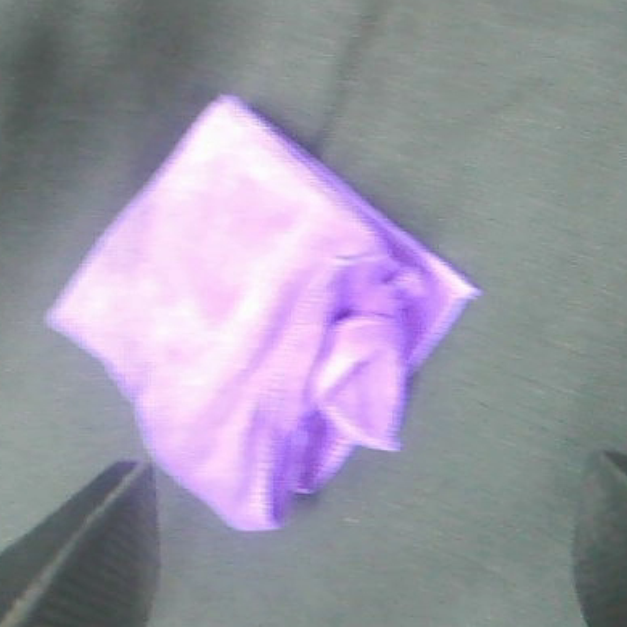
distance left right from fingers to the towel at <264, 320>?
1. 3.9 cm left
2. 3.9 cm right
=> 1. 3.9 cm left
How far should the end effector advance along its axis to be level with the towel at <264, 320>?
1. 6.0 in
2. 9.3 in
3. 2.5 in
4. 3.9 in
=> 2. 9.3 in
